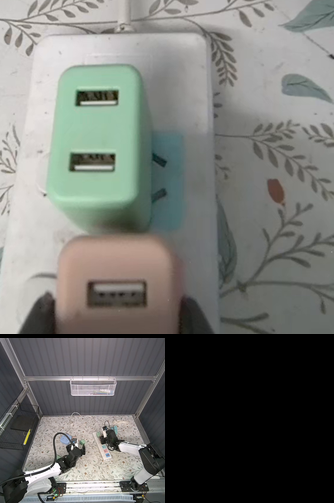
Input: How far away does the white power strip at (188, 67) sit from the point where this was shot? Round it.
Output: 16 centimetres
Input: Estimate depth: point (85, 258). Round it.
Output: 9 centimetres
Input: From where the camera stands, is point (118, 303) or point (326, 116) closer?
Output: point (118, 303)
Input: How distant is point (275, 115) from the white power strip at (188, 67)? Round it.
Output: 5 centimetres
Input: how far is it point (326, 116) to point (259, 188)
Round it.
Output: 4 centimetres
